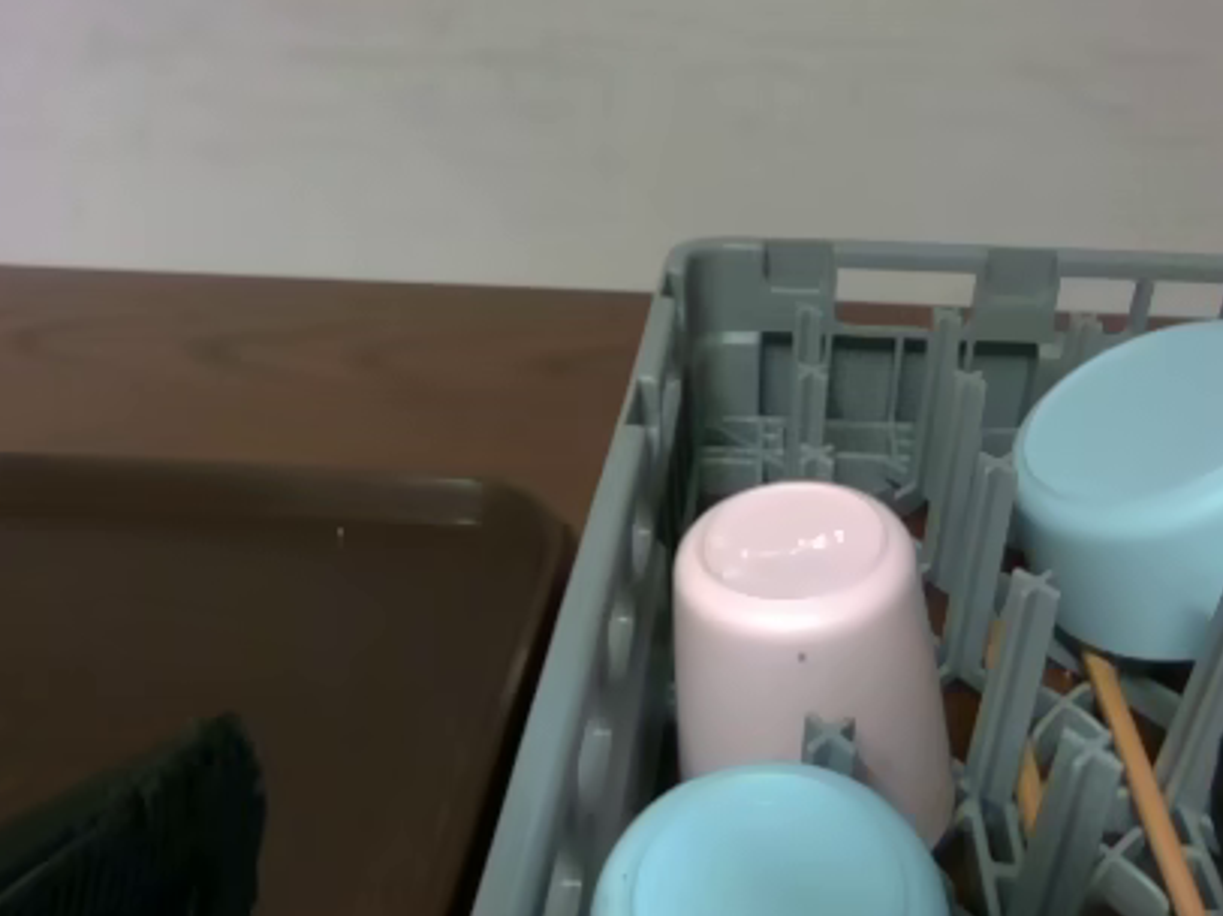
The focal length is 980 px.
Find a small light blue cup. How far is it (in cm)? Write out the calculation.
Location: (772, 881)
Endpoints: (603, 872), (938, 872)
Apparent size = 938 - 603 = 335 px
Actual size ≈ 5.4 cm
Distance from the camera = focal length * actual size / apparent size = 980 * 5.4 / 335 = 15.8 cm
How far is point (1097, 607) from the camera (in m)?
0.290
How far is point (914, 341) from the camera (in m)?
0.432
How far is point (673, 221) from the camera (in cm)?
60.0
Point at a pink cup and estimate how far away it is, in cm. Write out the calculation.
Location: (799, 589)
Endpoints: (676, 672), (934, 659)
Apparent size = sqrt((934 - 676)^2 + (672 - 659)^2) = 258 px
Actual size ≈ 6.0 cm
Distance from the camera = focal length * actual size / apparent size = 980 * 6.0 / 258 = 22.8 cm
